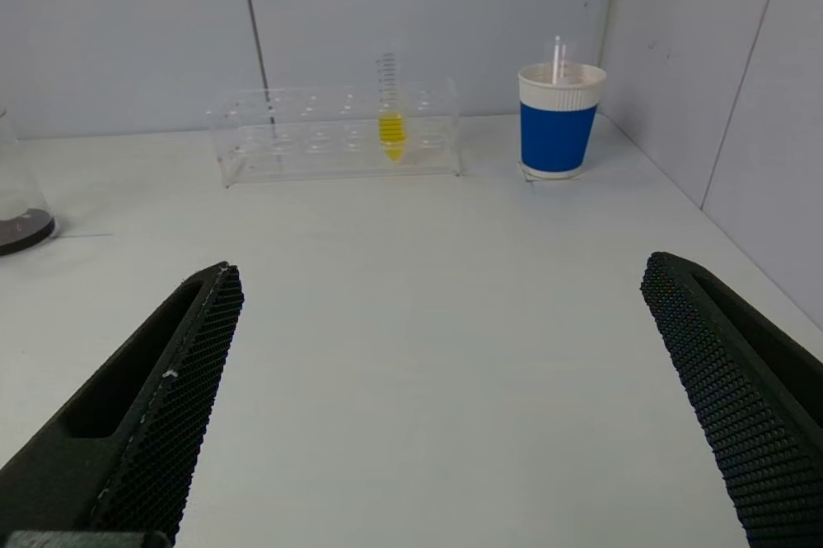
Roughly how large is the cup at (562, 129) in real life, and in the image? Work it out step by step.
Physical size ~ 10.1 cm
Edge pixels: (562, 69), (562, 178)
Size in the image = 178 - 69 = 109 px
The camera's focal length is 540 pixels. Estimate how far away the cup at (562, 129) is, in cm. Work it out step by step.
Distance = focal length * physical size / size in the image = 540 * 10.1 / 109 = 50.0 cm
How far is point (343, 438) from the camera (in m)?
0.277
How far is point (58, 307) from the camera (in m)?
0.382
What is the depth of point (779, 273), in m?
0.366
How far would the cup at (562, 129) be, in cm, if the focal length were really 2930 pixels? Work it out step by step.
Distance = focal length * physical size / size in the image = 2930 * 10.1 / 109 = 271.5 cm
